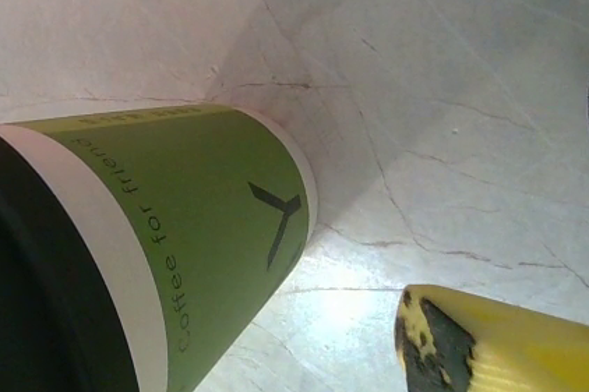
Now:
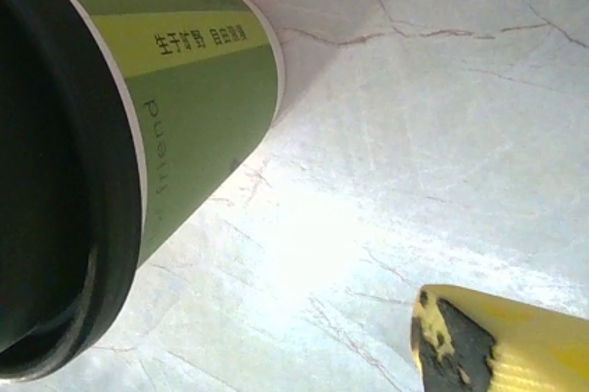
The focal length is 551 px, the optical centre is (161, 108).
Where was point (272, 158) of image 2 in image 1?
[297, 333]
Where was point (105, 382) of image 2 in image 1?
out of view
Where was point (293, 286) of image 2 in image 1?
out of view
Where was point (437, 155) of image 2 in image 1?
hidden
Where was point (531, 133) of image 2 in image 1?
hidden
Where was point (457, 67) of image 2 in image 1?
[475, 288]
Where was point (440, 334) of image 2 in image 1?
on the gripper
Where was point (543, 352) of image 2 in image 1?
on the gripper
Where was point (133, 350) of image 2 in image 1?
out of view
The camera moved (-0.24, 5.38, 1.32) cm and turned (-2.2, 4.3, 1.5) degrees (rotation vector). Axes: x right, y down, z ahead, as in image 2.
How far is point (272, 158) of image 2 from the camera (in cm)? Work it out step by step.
In image 1: (297, 333)
Lens distortion: small
Corrected for the turn = (297, 333) rotated by (2.2, -4.3, -1.5) degrees = (258, 302)
Disparity in y = 302 - 158 = 144 px
Pixels from centre = 302 - 108 = 194 px
Depth = (focal length * move down - pixels from centre * move ahead) / disparity = (551 * 5.38 - 194 * 1.32) / 144 = (2964.38 - 256.08) / 144 = 2708.3 / 144 = 18.8 cm
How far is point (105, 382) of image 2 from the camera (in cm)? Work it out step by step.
In image 1: out of view, so can't triangulate
Depth by eye ≈ 25.8 cm
